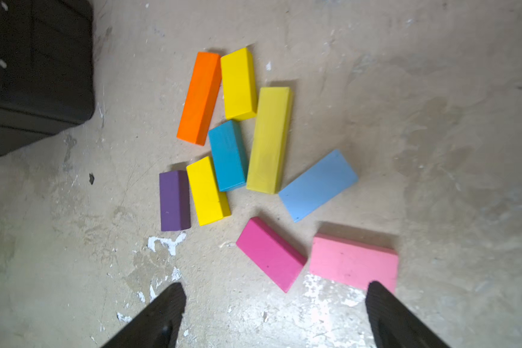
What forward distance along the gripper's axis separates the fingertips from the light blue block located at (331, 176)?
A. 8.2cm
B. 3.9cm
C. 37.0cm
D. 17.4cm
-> A
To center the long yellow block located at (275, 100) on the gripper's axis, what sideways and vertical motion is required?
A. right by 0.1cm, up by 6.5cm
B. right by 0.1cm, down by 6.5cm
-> A
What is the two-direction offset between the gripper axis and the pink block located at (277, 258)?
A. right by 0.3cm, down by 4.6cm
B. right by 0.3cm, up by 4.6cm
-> A
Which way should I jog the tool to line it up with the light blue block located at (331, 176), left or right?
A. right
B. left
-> A
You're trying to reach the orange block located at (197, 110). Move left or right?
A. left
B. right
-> A
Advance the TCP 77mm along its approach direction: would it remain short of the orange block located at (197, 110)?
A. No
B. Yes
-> B
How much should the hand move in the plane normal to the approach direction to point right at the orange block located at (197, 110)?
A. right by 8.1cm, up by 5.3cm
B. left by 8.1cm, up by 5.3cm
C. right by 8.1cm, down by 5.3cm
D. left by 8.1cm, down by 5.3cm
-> B
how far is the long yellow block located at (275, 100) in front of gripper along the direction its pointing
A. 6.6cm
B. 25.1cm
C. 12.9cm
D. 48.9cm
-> C
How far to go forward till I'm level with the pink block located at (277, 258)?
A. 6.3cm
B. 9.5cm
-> A
